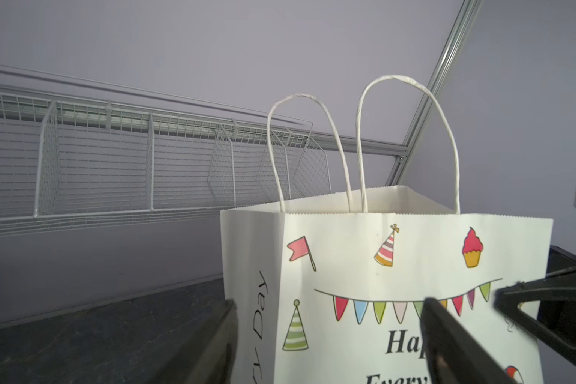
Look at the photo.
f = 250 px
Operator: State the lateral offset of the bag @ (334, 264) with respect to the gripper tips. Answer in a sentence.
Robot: That's 6 mm to the right.
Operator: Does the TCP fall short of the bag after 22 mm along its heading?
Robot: yes
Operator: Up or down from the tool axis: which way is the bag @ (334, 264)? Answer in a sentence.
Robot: Move down.
